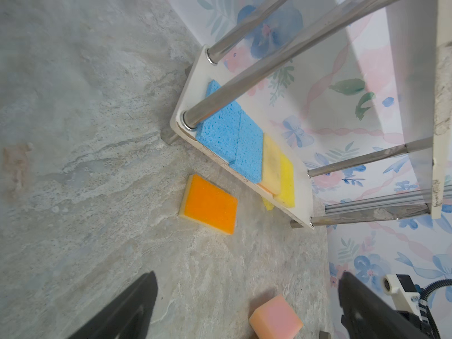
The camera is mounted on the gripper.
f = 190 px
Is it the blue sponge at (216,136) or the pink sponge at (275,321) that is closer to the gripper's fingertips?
the blue sponge
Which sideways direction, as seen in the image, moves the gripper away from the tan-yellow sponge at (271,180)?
left
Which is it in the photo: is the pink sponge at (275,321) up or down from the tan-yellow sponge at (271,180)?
down
